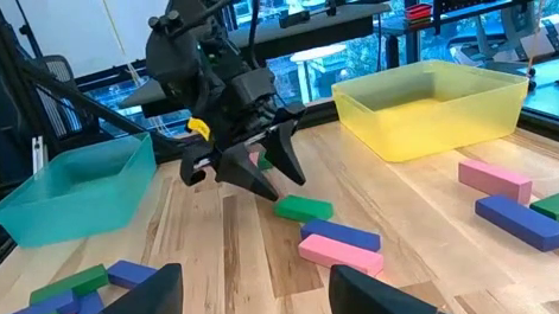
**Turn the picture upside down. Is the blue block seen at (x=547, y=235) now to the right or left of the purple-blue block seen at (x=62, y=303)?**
left

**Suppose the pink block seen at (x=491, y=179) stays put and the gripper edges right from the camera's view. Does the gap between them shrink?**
yes

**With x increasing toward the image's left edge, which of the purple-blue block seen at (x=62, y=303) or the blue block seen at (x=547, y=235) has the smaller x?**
the blue block

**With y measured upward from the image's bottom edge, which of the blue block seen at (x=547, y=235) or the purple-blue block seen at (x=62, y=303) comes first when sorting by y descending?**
the blue block

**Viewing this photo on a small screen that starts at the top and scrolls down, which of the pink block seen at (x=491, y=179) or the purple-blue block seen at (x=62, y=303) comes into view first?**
the pink block

